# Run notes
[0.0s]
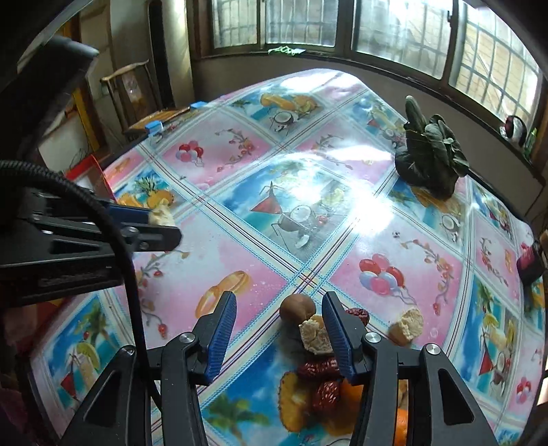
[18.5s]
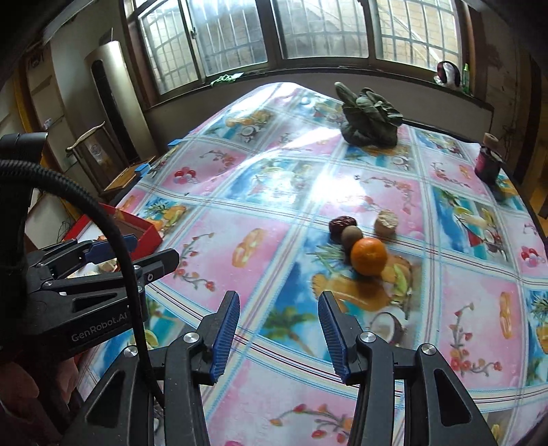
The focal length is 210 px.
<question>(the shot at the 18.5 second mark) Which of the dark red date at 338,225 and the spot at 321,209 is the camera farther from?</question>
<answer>Looking at the dark red date at 338,225 and the spot at 321,209, the one further back is the spot at 321,209.</answer>
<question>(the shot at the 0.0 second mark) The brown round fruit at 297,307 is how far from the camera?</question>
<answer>The estimated depth of the brown round fruit at 297,307 from the camera is 13.7 cm.</answer>
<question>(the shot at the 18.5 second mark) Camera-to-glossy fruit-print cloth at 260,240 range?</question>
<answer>From the lens, the glossy fruit-print cloth at 260,240 is about 22.8 cm away.</answer>
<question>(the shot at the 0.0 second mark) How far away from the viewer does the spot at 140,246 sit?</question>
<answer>The image puts the spot at 140,246 at a depth of 11.3 cm.</answer>
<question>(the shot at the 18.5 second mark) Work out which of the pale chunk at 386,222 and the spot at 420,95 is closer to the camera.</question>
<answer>Measured from the camera, the closer of the pale chunk at 386,222 and the spot at 420,95 is the pale chunk at 386,222.</answer>
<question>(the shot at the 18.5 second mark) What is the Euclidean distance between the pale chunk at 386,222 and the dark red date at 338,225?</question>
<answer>A straight line from the pale chunk at 386,222 to the dark red date at 338,225 would be 5.2 cm long.</answer>
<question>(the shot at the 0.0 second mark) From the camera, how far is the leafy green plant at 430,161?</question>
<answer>The range from the camera to the leafy green plant at 430,161 is 23.4 cm.</answer>
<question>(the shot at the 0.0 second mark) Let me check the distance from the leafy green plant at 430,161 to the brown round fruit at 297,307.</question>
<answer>Measured in 3D, the distance from the leafy green plant at 430,161 to the brown round fruit at 297,307 is 28.8 cm.</answer>
